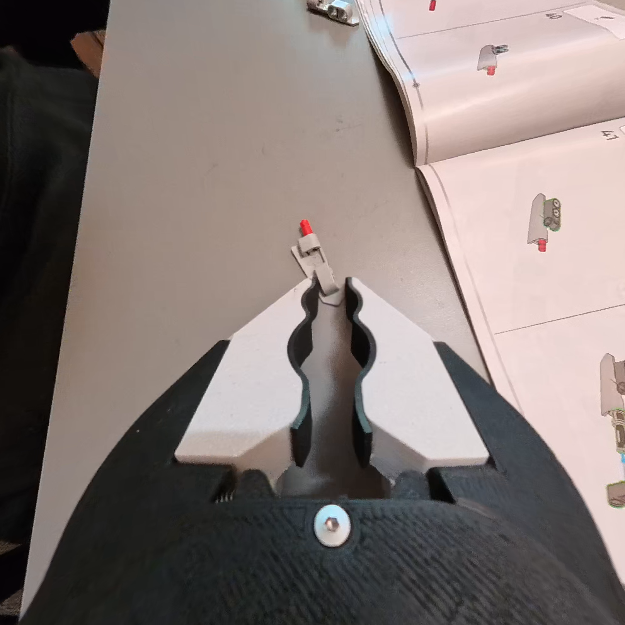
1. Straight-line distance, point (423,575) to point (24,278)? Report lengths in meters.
approx 0.236 meters
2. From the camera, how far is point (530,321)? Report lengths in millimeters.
About 137 millimeters.
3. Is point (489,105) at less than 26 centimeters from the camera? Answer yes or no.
Yes.
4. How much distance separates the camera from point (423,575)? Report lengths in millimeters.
44 millimeters.
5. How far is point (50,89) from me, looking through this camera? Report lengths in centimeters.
Close to 22.1 centimeters.
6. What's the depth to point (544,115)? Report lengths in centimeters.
15.3 centimeters or so.
